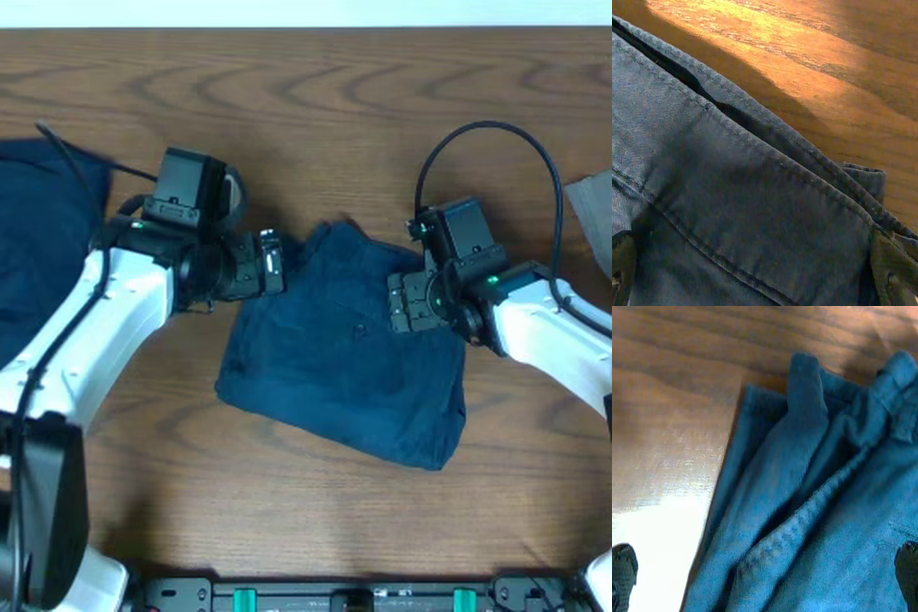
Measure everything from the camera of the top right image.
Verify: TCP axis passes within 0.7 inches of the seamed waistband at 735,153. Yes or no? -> No
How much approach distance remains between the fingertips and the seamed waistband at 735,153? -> 0.019 meters
